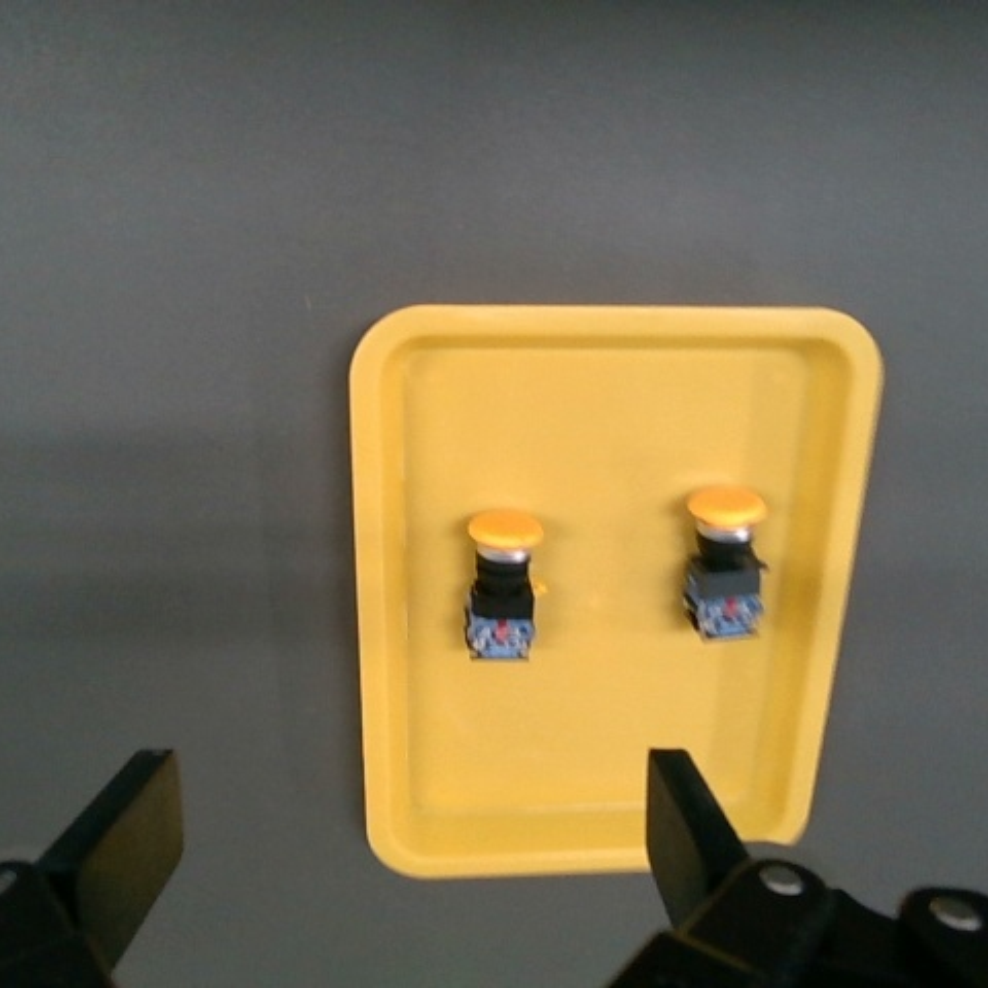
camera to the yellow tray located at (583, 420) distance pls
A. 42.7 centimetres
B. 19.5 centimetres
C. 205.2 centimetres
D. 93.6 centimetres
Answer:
A. 42.7 centimetres
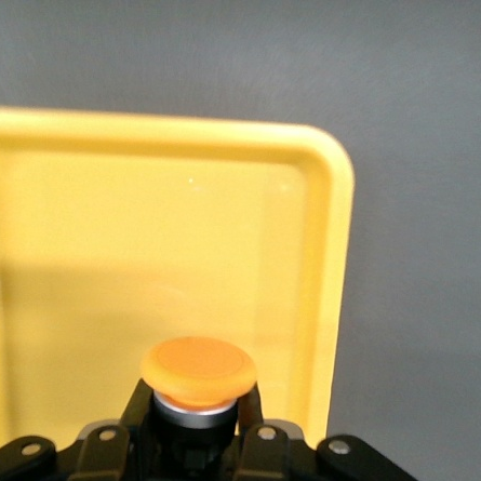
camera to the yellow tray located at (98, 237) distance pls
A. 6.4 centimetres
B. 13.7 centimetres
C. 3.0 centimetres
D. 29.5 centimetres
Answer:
D. 29.5 centimetres
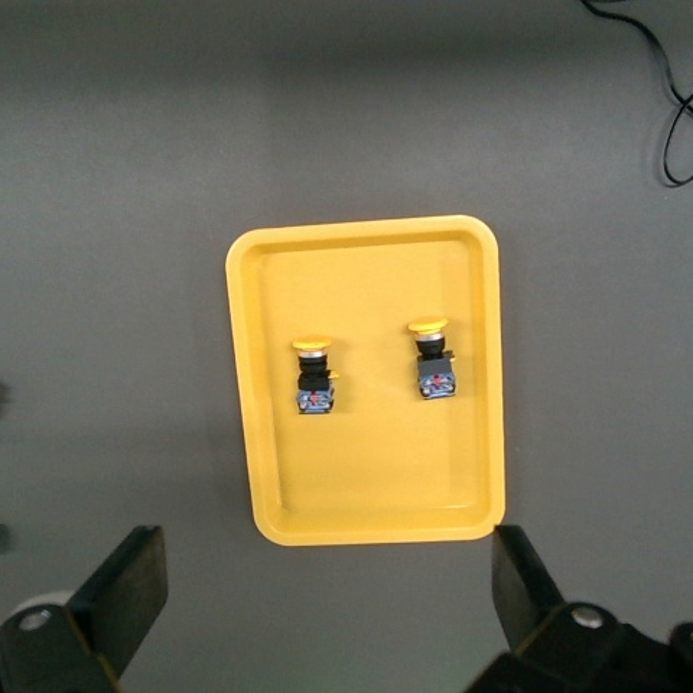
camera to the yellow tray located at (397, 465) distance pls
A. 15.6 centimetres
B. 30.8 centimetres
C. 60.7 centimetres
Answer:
C. 60.7 centimetres
